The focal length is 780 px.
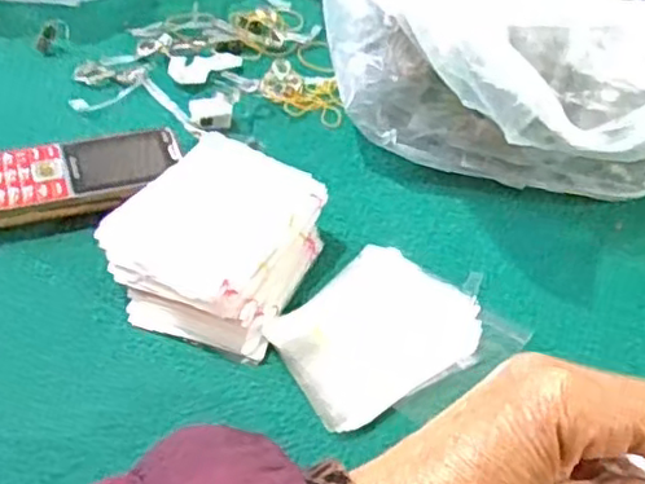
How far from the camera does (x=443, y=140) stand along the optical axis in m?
0.504

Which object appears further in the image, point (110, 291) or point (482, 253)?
point (482, 253)

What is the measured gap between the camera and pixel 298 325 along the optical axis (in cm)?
41.2

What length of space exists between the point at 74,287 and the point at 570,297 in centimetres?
27.9

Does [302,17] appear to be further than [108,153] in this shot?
Yes

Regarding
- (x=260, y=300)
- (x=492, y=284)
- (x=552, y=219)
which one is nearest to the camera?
(x=260, y=300)

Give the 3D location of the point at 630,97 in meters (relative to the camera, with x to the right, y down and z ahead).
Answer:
(0.182, -0.085, 0.466)

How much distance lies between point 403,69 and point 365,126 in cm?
4.6

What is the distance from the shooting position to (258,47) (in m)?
0.614

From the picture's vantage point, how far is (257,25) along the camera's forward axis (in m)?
0.627

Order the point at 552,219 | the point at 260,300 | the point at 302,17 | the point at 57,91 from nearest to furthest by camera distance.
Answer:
the point at 260,300 → the point at 552,219 → the point at 57,91 → the point at 302,17

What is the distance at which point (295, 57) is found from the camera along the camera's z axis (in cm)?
60.6

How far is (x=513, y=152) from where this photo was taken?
1.630ft

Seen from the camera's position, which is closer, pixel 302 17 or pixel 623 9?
pixel 623 9

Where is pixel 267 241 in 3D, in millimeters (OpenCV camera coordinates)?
(-30, 0, 421)

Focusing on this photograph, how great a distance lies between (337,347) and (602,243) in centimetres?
19.0

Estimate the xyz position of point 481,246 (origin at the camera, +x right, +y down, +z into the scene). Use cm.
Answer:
(9.6, 0.3, 47.5)

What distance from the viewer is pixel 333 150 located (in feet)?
1.752

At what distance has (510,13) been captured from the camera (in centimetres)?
46.5

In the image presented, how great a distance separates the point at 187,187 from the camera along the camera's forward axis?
0.432 m

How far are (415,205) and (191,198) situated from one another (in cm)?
14.9

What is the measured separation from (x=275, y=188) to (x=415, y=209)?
4.12 inches

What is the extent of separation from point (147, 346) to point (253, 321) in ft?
0.188
